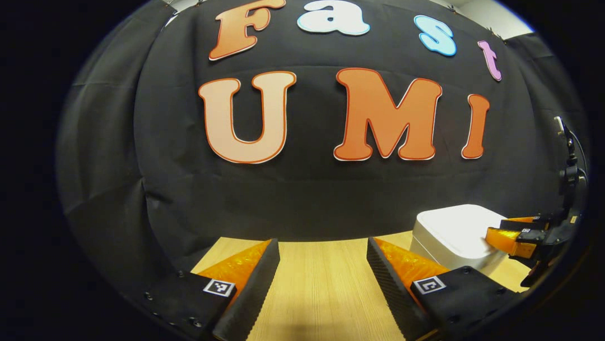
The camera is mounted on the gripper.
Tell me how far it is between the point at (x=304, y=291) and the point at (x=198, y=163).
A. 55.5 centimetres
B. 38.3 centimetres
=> A.
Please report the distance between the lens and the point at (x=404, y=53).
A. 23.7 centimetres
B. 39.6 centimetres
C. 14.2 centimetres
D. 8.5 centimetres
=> B.
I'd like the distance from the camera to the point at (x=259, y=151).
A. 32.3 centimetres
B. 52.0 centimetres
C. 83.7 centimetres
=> B.
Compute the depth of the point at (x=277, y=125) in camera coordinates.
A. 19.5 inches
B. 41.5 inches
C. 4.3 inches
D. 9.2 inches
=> A.
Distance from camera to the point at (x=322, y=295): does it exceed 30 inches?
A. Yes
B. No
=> B.
